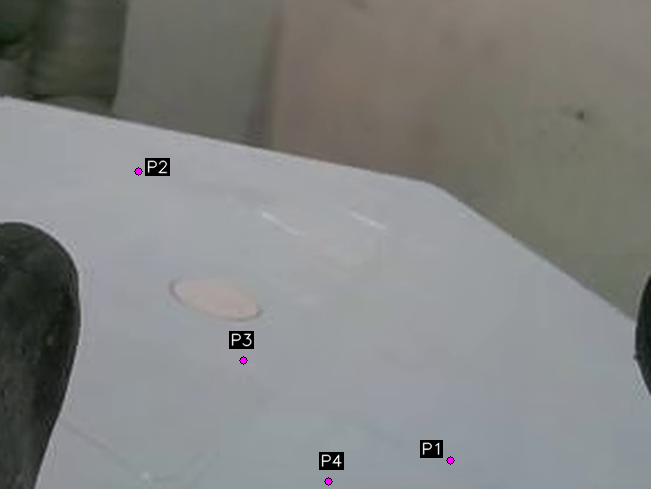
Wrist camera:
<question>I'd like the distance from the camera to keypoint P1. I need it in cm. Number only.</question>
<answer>39.3</answer>
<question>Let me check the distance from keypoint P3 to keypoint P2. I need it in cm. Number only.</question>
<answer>30.3</answer>
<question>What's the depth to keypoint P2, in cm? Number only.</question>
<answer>68.6</answer>
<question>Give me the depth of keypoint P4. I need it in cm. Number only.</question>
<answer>34.6</answer>
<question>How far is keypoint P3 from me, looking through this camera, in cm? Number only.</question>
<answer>42.3</answer>
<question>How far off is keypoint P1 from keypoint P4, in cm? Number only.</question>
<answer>7.0</answer>
